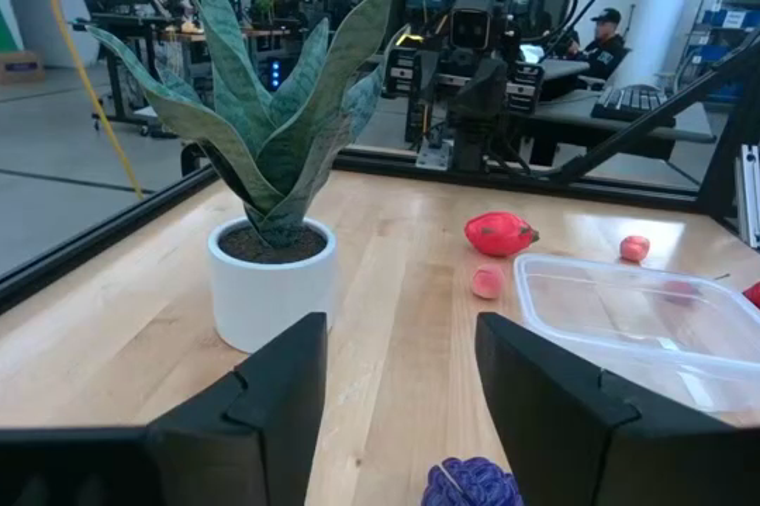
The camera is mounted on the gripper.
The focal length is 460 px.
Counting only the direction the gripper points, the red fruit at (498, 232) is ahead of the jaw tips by 36.4 centimetres.
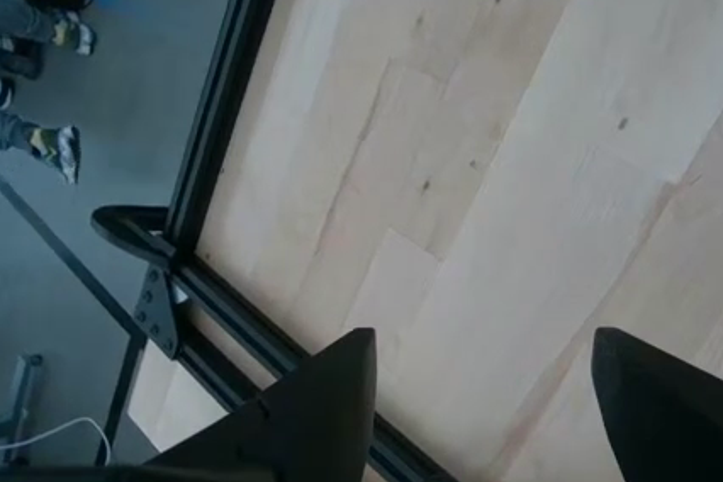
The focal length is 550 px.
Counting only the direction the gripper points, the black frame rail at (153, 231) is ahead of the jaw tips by 33.3 centimetres.
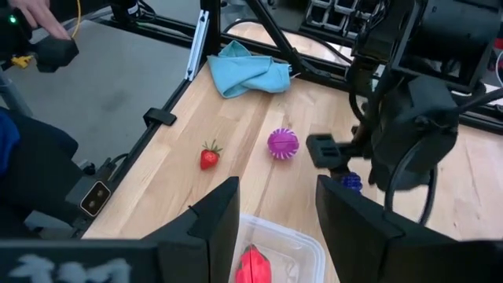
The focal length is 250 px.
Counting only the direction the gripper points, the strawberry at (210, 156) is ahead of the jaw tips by 30.0 centimetres.
